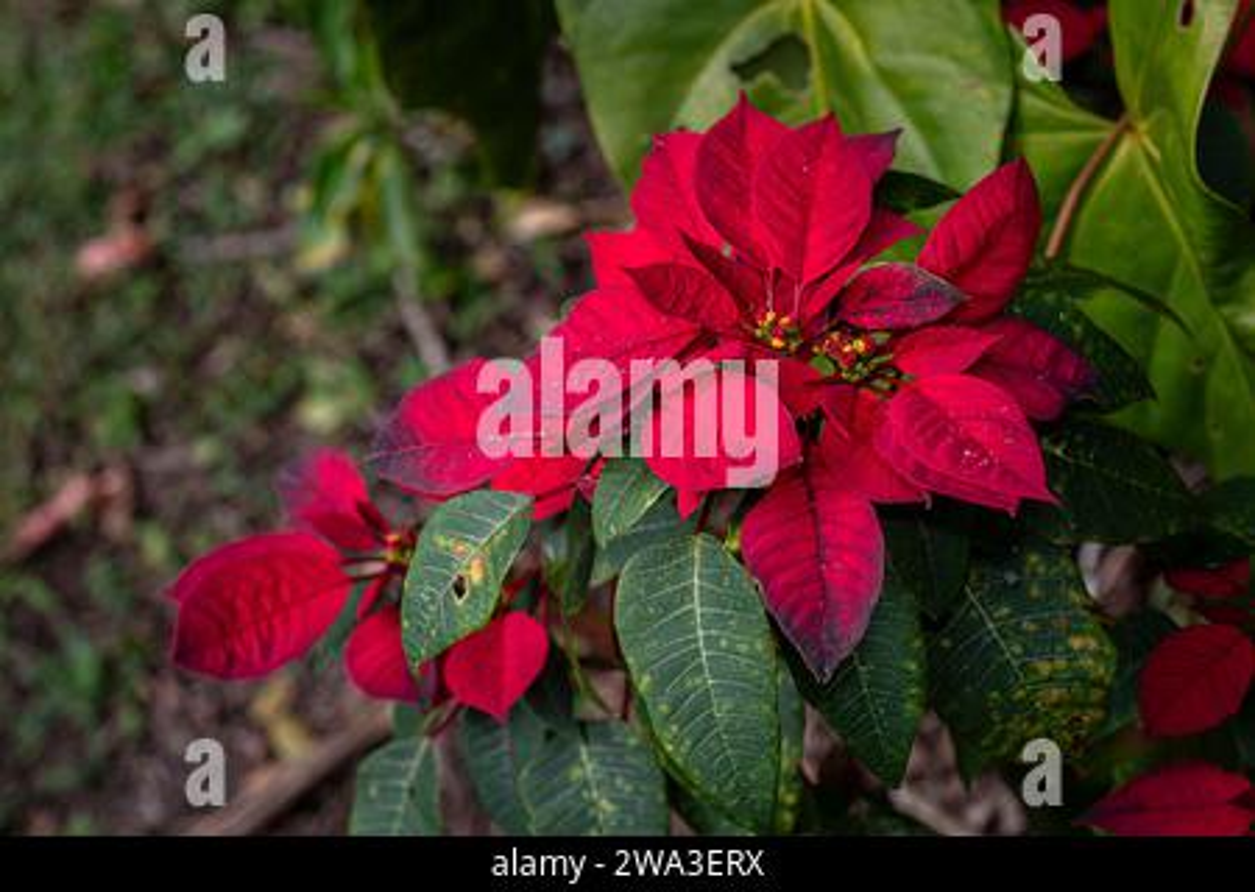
breadth of the flower cluster at pixel (824, 344) = 22 cm
closer to viewer the red poinsettia flower at pixel (316, 589) vs the green leaf at pixel (704, 673) = the green leaf
the small green leaflet at pixel (461, 570) z distance from camera = 73 cm
the plant stem at pixel (1083, 188) vs the red petal-like bract at pixel (815, 561) closest = the red petal-like bract
